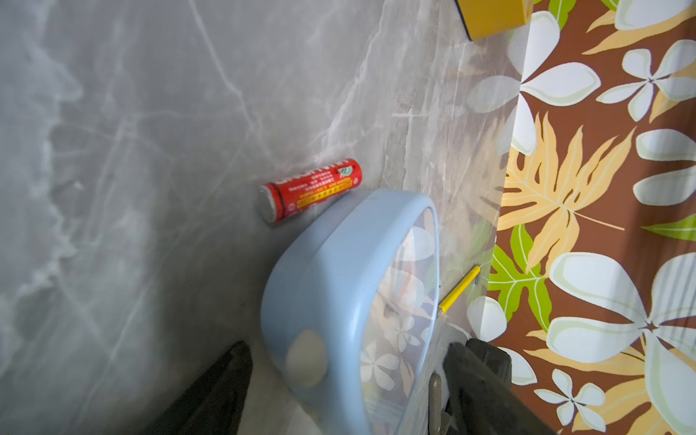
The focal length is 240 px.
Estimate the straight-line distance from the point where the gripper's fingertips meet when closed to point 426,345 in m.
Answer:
0.062

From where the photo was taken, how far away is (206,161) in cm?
7.7

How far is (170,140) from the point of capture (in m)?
0.070

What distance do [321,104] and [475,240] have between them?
1.052ft

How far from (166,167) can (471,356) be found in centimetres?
11.3

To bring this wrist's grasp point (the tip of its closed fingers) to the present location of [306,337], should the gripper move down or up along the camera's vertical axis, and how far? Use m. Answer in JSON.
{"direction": "up", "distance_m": 0.017}

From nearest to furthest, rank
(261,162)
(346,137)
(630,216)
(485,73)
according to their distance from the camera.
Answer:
(261,162) < (346,137) < (485,73) < (630,216)

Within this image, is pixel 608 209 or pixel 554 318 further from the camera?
pixel 554 318

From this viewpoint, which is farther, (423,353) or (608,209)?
(608,209)

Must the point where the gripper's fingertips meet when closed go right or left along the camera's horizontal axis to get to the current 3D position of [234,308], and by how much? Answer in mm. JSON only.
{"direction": "left", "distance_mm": 43}

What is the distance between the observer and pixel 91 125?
0.058 metres

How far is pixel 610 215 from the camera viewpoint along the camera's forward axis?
15.53 inches

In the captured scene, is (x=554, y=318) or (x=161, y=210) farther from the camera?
(x=554, y=318)

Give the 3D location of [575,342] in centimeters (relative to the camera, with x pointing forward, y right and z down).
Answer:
(43.6, 40.9, 20.9)

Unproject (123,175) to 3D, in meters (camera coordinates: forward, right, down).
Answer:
(0.064, -0.058, -0.010)

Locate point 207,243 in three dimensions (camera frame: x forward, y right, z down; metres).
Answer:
(0.082, -0.046, 0.008)

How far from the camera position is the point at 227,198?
0.276 feet

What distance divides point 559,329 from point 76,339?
62.4 cm

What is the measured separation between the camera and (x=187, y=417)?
0.061 metres

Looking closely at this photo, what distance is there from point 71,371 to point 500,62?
41.8cm

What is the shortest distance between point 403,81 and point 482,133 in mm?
193

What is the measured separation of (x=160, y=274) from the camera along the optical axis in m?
0.073

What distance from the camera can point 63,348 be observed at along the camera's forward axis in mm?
60

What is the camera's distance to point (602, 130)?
392 mm

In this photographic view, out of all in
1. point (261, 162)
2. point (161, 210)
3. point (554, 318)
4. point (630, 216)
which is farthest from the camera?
point (554, 318)

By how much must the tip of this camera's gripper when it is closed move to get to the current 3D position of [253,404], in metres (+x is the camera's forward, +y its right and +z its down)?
(0.011, -0.041, 0.025)

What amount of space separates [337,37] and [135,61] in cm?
7.8
